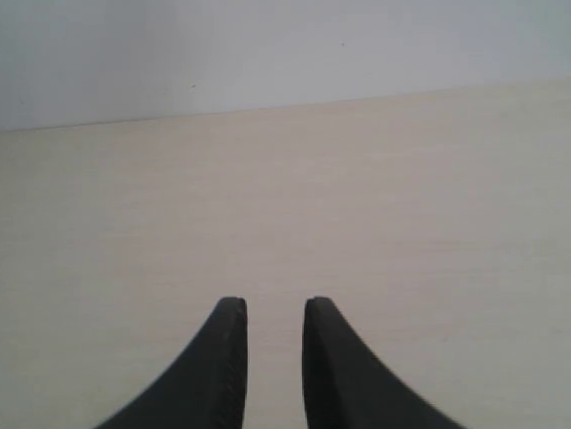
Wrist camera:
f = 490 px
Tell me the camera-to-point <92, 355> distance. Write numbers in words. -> fifteen inches
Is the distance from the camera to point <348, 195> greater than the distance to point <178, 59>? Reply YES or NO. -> NO
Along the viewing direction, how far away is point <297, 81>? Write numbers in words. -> twenty-nine inches
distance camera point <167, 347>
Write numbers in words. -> fifteen inches
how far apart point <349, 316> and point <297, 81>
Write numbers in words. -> seventeen inches
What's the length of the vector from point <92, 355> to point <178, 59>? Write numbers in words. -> eighteen inches
